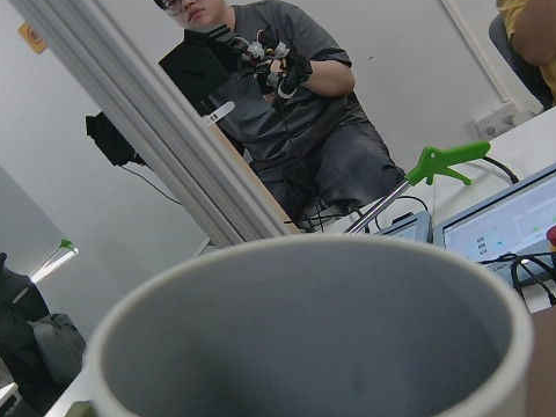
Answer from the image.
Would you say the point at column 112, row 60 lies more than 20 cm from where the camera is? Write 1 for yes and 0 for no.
1

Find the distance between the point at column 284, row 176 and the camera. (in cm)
Approximately 159.9 cm

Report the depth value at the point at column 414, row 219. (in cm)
Approximately 97.0 cm

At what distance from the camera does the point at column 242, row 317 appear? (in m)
Approximately 0.148 m

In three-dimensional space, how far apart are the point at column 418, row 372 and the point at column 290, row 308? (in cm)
Approximately 3.8 cm

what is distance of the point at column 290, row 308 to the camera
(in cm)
Approximately 15.1 cm

